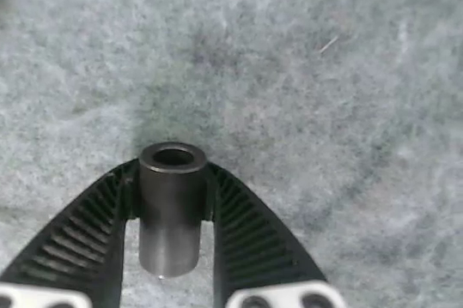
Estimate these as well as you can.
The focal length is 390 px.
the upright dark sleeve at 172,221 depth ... 11cm
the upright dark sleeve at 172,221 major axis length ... 4cm
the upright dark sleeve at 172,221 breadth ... 2cm
